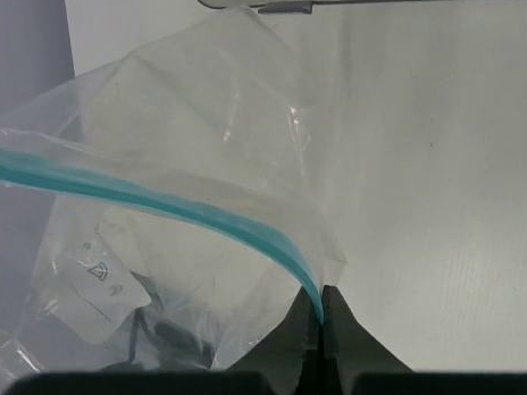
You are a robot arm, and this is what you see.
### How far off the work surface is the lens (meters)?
It's 0.288 meters up.

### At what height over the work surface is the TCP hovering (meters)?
The tips are 0.182 meters up.

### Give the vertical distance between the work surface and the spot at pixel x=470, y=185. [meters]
It's 0.000 meters up.

